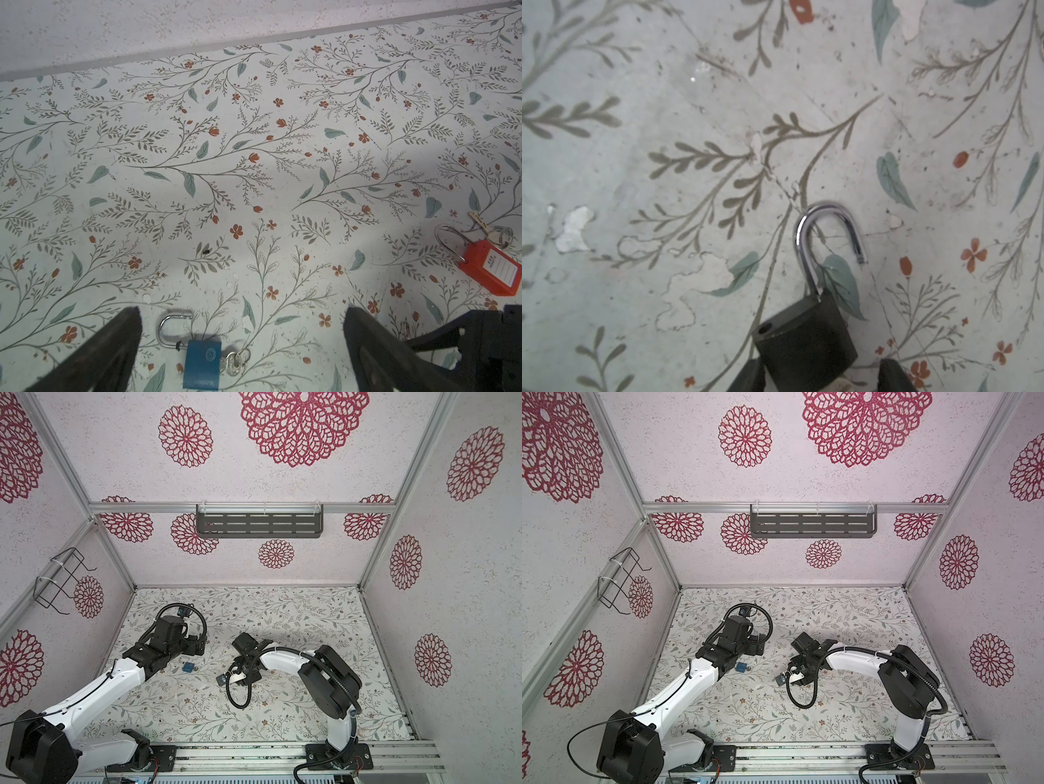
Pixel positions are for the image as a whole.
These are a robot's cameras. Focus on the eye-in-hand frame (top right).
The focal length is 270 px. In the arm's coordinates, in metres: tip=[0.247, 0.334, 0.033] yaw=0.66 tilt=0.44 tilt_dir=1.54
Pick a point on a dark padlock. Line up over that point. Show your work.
Dark padlock: at (806, 353)
Where the gripper would land: (819, 373)
Offset right in the image: about -0.005 m
Offset up in the image: about 0.010 m
Image right, in the arm's axes = (cos(yaw), sin(yaw)) = (cos(0.66), sin(0.66)) = (0.790, 0.613)
Image up, in the arm's axes = (-sin(yaw), cos(yaw)) = (-0.613, 0.790)
Move = offset right * image right + offset up * image up = -0.005 * (0.790, 0.613) + 0.010 * (-0.613, 0.790) = (-0.010, 0.005) m
Target = tip + move = (0.247, 0.334) + (-0.010, 0.005) = (0.237, 0.339) m
Length of the move = sqrt((-0.010)^2 + 0.005^2) = 0.011 m
Already lined up (within 0.02 m)? 0.011 < 0.02, so yes
